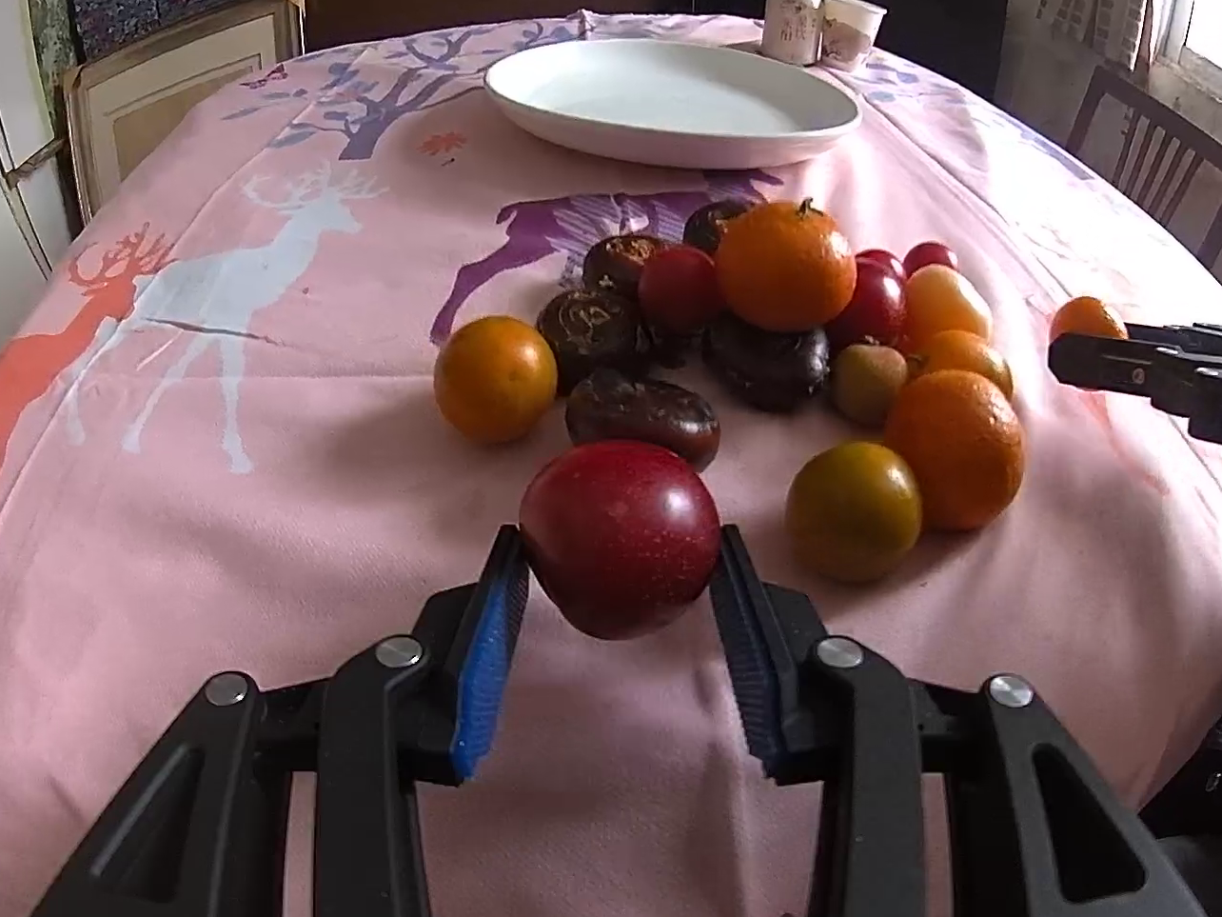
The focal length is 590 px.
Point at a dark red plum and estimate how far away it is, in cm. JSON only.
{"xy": [620, 538], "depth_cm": 9.9}
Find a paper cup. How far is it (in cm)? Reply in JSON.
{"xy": [853, 29], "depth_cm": 51.5}
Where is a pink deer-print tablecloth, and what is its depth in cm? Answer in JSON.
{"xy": [244, 456], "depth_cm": 16.8}
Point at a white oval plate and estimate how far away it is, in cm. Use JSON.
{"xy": [673, 101], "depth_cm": 40.5}
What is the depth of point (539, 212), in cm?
28.3
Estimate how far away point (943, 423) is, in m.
0.140
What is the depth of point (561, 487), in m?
0.106
